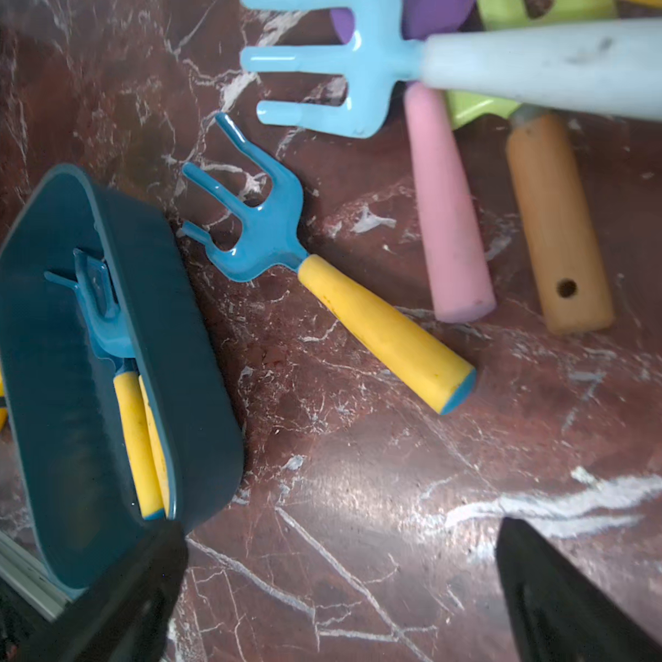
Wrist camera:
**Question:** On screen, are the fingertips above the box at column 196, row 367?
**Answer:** No.

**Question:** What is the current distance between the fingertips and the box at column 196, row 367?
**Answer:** I'd put it at 16.9 centimeters.

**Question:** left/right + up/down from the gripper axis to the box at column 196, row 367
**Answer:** Move the gripper 9.1 centimeters left and 4.0 centimeters down.

